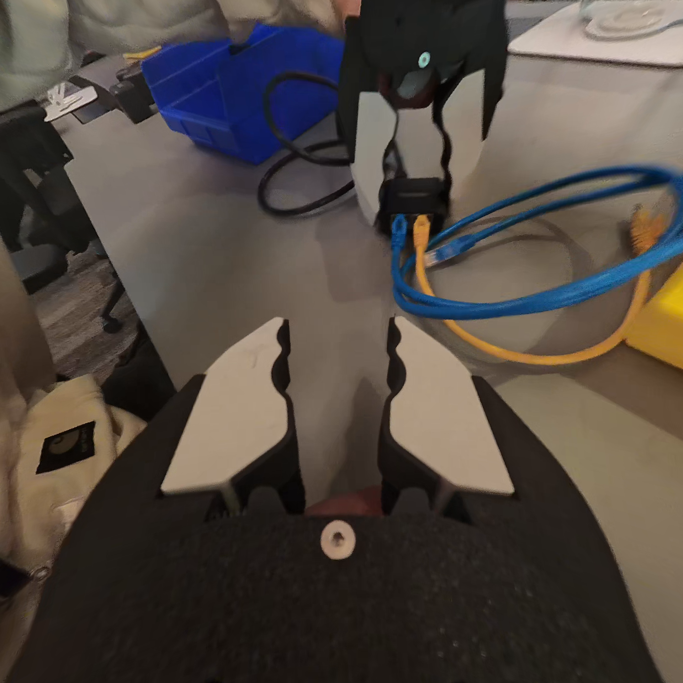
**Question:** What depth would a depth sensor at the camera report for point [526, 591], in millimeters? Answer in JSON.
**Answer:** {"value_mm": 44}

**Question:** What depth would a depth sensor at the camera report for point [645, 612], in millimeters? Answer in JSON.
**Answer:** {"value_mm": 112}

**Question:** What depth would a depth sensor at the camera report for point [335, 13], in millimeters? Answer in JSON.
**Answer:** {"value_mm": 205}

